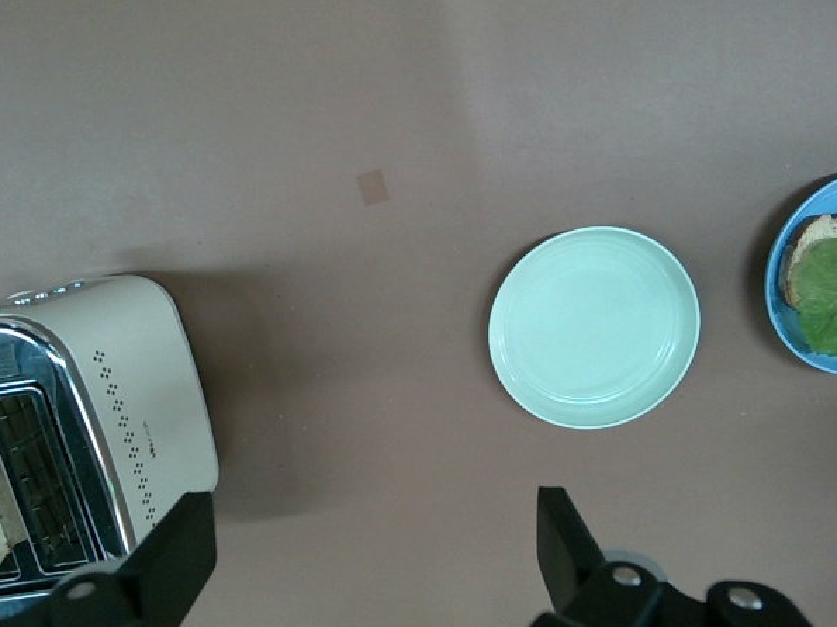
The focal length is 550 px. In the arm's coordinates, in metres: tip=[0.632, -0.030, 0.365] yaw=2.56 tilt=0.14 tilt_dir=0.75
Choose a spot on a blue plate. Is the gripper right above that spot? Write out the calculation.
Blue plate: at (595, 317)
Spot straight below the gripper: (416, 272)
Error right in the picture ≈ 0.173 m
Error up in the picture ≈ -0.045 m
Picture right, in the arm's axes = (cos(yaw), sin(yaw)) = (cos(2.56), sin(2.56)) = (-0.836, 0.549)
Picture up, in the arm's axes = (-sin(yaw), cos(yaw)) = (-0.549, -0.836)
Move = error right × picture right + error up × picture up = 0.173 × (-0.836, 0.549) + (-0.045) × (-0.549, -0.836) = (-0.120, 0.133) m
Goal = tip + move = (0.632, -0.030) + (-0.120, 0.133) = (0.512, 0.103) m
Distance to move = √((-0.120)² + 0.133²) = 0.179 m
Lined up (within 0.02 m)? 0.179 ≥ 0.02, so no
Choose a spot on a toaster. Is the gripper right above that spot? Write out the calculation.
Toaster: at (86, 419)
Spot straight below the gripper: (416, 272)
Error right in the picture ≈ -0.225 m
Error up in the picture ≈ -0.066 m
Picture right, in the arm's axes = (cos(yaw), sin(yaw)) = (cos(2.56), sin(2.56)) = (-0.836, 0.549)
Picture up, in the arm's axes = (-sin(yaw), cos(yaw)) = (-0.549, -0.836)
Move = error right × picture right + error up × picture up = -0.225 × (-0.836, 0.549) + (-0.066) × (-0.549, -0.836) = (0.224, -0.068) m
Goal = tip + move = (0.632, -0.030) + (0.224, -0.068) = (0.856, -0.098) m
Distance to move = √(0.224² + (-0.068)²) = 0.234 m
Lined up (within 0.02 m)? 0.234 ≥ 0.02, so no
